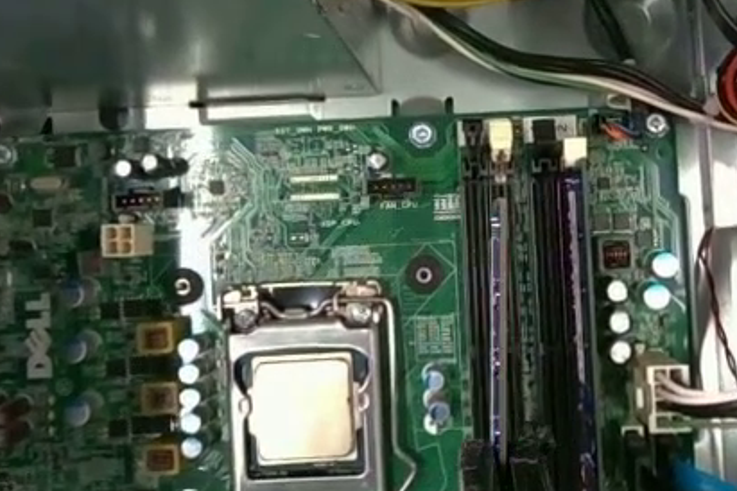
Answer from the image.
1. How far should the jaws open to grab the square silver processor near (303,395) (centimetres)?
3.2cm
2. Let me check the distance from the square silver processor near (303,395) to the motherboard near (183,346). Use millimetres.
39mm
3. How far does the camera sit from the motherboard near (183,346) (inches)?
8.3in
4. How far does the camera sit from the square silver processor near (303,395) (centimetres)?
21.3cm
